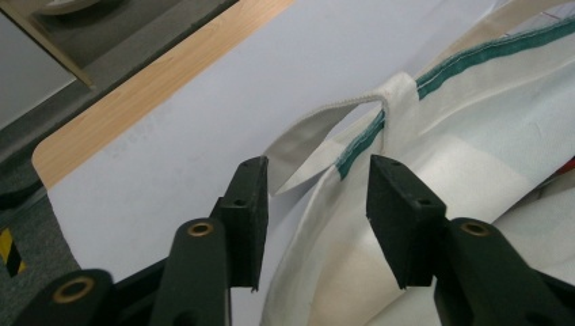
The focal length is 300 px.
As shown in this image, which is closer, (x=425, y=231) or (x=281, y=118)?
(x=425, y=231)

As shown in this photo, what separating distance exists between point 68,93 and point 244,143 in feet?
4.089

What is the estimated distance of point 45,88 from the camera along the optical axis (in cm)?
112.2

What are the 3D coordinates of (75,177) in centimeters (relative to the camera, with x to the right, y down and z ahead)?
(-22.6, 1.5, 31.0)

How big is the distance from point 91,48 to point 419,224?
1683 millimetres

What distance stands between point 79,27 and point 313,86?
163.7 cm

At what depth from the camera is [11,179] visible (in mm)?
1088

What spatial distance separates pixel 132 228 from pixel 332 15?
13.21 inches

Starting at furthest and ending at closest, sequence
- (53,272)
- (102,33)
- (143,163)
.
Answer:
(102,33)
(53,272)
(143,163)

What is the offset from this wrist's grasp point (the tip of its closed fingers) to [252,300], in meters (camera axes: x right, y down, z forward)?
(-0.038, 0.103, 0.123)

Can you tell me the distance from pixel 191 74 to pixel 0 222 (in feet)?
3.667

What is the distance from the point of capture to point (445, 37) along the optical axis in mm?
332

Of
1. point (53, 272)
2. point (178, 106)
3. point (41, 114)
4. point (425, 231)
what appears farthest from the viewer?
point (41, 114)

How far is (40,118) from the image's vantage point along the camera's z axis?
1.153 metres

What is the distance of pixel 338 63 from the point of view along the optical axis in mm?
335

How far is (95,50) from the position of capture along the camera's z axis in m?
1.339

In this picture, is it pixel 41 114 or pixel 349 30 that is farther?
pixel 41 114

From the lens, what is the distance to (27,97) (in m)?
1.095

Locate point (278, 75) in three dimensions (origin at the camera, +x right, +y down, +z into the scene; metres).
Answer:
(-0.011, -0.100, 0.338)

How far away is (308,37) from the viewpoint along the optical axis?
0.360m

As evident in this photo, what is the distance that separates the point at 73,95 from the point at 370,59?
130.7 cm

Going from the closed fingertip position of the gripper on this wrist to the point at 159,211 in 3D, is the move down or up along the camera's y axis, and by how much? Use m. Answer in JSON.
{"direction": "down", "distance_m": 0.039}

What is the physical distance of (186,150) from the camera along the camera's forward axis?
0.308 m

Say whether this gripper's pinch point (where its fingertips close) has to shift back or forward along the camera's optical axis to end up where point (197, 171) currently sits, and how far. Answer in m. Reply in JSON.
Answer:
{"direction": "forward", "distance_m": 0.181}

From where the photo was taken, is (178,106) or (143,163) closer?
(143,163)

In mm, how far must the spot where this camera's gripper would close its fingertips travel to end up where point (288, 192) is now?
160

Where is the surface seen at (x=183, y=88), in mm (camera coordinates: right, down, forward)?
(-123, -87, 347)
